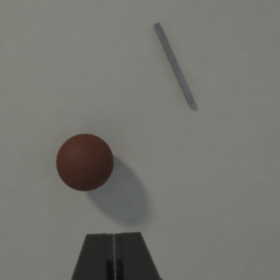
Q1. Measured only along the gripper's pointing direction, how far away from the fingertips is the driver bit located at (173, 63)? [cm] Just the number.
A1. 11

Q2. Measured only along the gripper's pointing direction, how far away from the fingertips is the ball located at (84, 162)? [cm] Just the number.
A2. 8

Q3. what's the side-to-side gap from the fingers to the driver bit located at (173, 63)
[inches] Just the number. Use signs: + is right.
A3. 2

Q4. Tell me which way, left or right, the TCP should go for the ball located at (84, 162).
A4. left

